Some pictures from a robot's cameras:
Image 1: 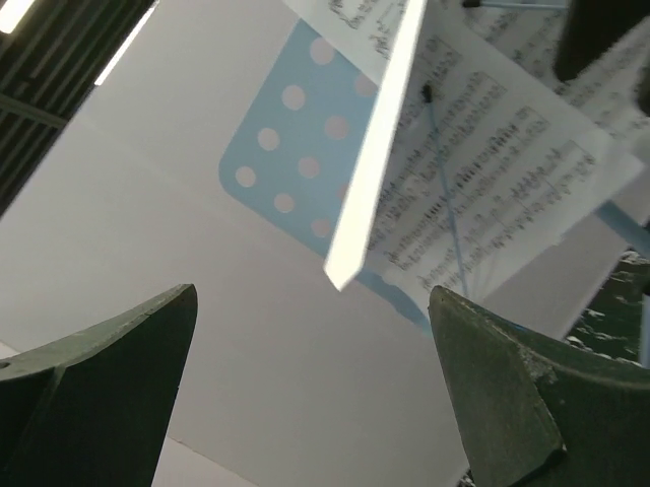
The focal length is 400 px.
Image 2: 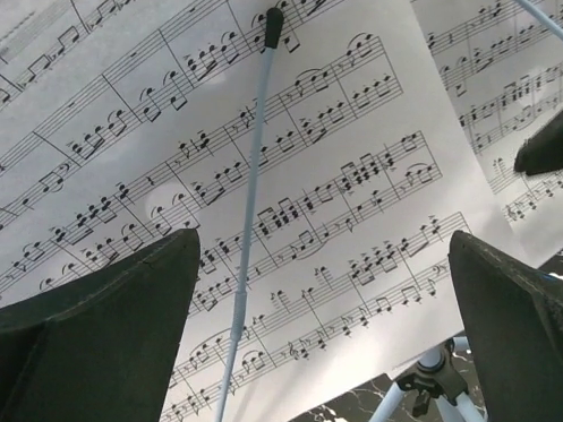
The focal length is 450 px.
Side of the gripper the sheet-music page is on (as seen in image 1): right
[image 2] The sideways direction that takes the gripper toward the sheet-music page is left.
